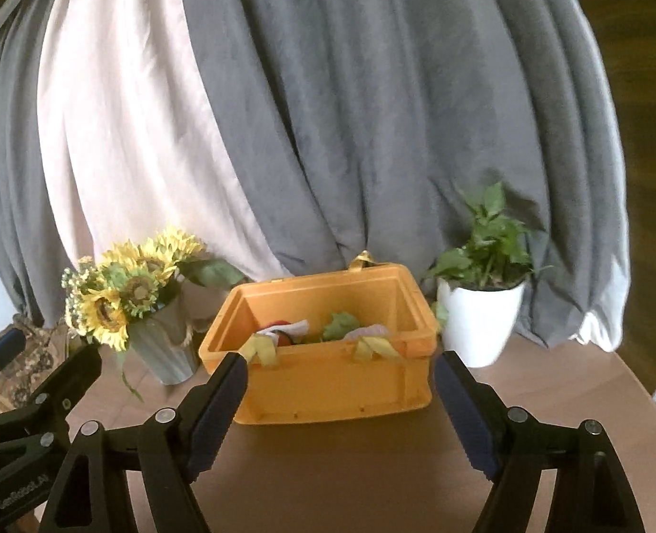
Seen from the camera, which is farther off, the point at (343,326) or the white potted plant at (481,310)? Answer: point at (343,326)
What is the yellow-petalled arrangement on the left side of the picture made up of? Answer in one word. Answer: Flowers
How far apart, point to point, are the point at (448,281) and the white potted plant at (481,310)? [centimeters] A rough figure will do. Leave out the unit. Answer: 6
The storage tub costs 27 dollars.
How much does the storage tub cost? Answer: The storage tub costs 27 dollars.
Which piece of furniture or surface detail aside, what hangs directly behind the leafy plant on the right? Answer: A grey curtain hangs behind the leafy plant.
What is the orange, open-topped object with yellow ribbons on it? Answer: It is a plastic bin or basket.
